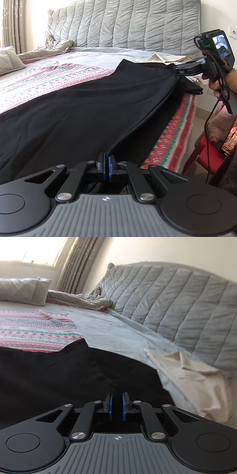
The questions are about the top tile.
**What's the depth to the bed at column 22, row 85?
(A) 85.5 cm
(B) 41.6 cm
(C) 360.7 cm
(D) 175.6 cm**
B

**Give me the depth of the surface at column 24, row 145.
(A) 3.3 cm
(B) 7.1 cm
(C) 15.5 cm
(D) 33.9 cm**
C

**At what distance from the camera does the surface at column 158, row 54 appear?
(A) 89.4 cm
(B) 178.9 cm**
A

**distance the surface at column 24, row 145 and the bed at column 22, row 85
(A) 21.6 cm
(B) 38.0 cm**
B

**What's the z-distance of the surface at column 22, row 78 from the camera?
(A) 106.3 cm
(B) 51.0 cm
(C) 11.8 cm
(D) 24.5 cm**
B

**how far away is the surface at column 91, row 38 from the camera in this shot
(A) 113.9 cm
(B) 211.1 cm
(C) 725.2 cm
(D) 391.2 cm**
A

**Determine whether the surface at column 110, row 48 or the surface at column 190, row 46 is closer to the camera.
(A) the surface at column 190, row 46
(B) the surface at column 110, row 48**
A

